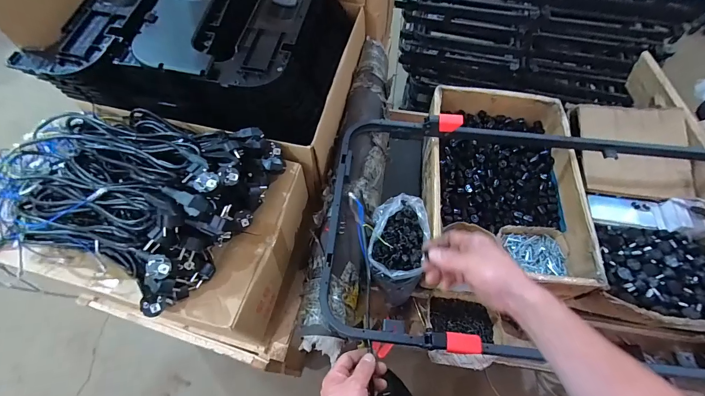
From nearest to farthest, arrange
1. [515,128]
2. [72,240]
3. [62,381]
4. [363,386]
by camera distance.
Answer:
[363,386], [72,240], [515,128], [62,381]

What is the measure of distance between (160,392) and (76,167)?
1117mm

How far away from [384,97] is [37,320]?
1672 millimetres

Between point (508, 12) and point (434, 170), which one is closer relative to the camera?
point (434, 170)

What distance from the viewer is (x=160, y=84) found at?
2.178ft

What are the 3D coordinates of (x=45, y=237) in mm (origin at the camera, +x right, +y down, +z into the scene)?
(-538, 70, 566)

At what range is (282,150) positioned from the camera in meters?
0.680

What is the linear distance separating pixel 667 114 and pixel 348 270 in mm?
1024

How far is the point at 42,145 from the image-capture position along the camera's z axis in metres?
0.617

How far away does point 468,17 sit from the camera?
137.2 centimetres

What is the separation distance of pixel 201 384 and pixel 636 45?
2460mm

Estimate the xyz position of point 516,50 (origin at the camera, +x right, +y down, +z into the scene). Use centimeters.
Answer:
(72.3, -65.2, 142.8)

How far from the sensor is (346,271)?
0.633m

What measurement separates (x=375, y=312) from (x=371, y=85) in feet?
2.001

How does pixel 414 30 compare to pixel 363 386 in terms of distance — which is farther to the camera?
pixel 414 30

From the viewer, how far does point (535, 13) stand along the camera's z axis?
49.28 inches

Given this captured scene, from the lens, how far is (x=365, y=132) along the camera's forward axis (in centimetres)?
78.8

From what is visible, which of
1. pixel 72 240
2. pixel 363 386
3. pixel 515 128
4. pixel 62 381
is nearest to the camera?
pixel 363 386

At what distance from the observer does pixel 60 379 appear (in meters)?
1.276

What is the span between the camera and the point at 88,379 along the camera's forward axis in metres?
1.282

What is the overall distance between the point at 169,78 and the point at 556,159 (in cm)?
95.4

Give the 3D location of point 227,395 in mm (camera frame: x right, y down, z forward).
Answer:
(-502, 792, 1290)

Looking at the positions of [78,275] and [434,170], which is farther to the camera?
[434,170]
